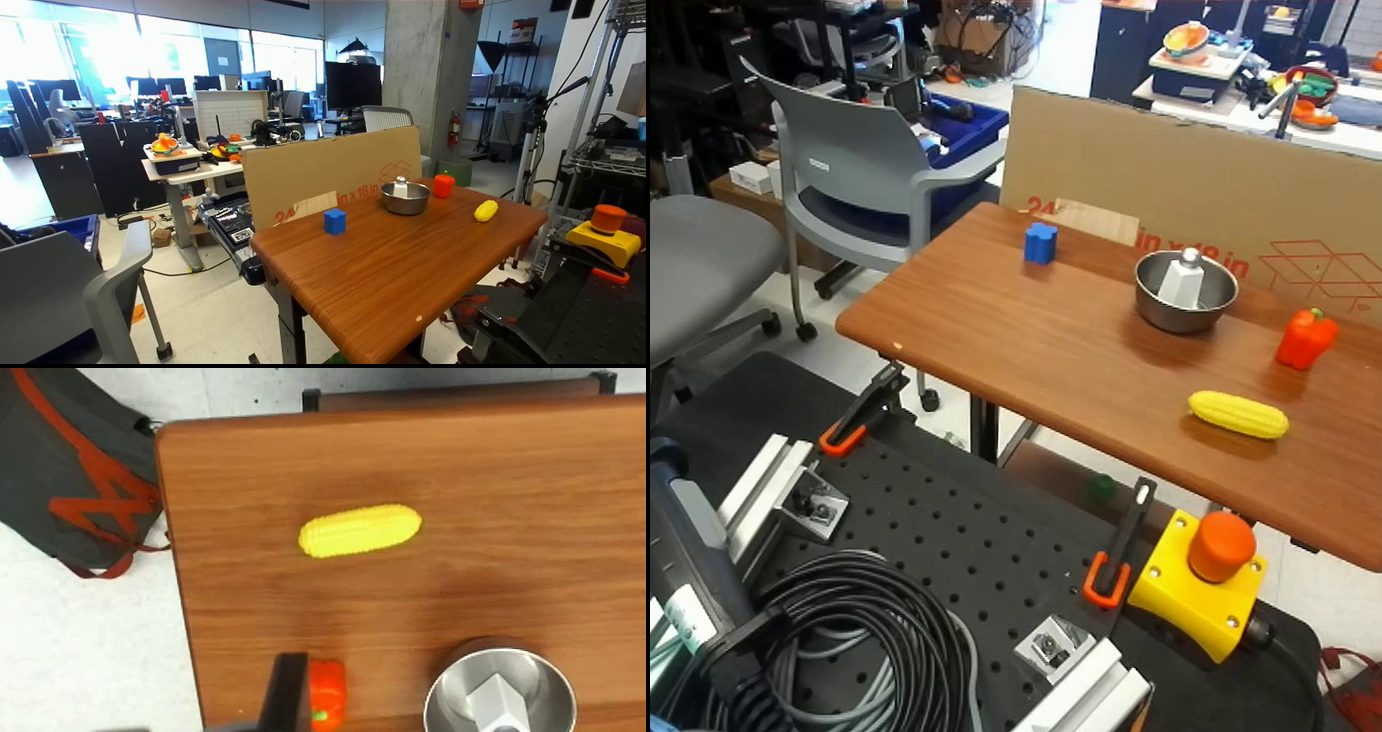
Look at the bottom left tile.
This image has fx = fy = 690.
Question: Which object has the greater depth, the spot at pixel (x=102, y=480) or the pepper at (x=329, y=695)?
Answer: spot at pixel (x=102, y=480)

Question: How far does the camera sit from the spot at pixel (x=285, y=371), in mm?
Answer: 1229

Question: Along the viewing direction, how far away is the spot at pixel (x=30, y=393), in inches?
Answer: 46.8

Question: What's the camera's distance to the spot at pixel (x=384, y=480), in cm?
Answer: 53.4

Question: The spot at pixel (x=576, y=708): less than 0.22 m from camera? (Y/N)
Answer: N.

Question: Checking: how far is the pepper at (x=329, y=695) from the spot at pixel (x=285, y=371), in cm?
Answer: 81.6

